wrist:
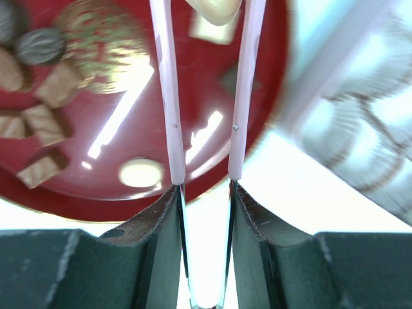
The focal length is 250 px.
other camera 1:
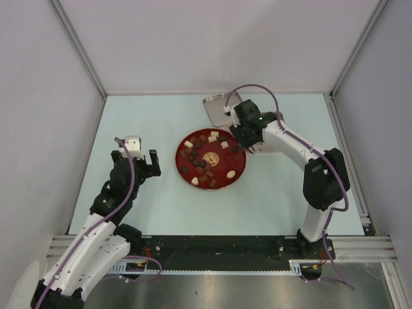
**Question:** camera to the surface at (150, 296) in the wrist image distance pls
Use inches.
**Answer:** From the lens, the surface at (150, 296) in the wrist image is about 2.1 inches away.

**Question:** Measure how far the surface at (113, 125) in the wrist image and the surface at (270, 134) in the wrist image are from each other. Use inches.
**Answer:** As the crow flies, the surface at (113, 125) in the wrist image to the surface at (270, 134) in the wrist image is 5.8 inches.

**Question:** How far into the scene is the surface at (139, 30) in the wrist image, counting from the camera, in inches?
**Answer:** In camera coordinates, the surface at (139, 30) in the wrist image has a depth of 7.8 inches.

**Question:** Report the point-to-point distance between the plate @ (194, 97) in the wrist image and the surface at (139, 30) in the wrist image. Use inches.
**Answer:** In the real scene, the plate @ (194, 97) in the wrist image and the surface at (139, 30) in the wrist image are separated by 2.7 inches, point to point.

